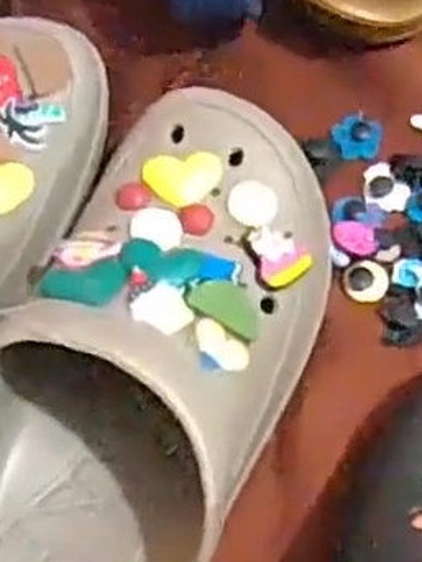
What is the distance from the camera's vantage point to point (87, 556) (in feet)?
1.324

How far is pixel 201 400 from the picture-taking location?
353mm

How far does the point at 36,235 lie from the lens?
1.404ft

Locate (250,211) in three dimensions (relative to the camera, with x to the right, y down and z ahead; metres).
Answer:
(0.017, -0.030, 0.416)

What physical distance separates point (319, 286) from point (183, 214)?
0.067 metres

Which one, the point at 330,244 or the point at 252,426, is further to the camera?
the point at 330,244

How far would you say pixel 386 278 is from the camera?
1.506 ft

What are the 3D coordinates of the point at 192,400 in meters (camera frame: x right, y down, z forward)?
(-0.006, 0.041, 0.350)

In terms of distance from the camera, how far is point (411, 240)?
0.468 m

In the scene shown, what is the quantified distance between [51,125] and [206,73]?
0.118 m

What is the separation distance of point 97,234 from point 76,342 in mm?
66

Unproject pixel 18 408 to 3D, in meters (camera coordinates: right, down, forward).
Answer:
(-0.076, 0.050, 0.409)

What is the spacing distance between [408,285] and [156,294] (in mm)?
139

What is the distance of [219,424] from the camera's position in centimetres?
35.9

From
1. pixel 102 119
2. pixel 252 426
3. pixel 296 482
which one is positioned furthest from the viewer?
pixel 102 119

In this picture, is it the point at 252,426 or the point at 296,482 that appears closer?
the point at 252,426

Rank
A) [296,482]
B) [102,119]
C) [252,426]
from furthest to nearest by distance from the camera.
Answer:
[102,119] > [296,482] > [252,426]

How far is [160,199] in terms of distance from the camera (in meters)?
0.417

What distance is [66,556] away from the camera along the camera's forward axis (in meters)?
0.403

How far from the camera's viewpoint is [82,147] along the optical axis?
1.481ft

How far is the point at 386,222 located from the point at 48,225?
0.161 meters

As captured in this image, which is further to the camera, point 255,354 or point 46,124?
point 46,124

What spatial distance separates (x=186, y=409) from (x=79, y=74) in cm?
18.7
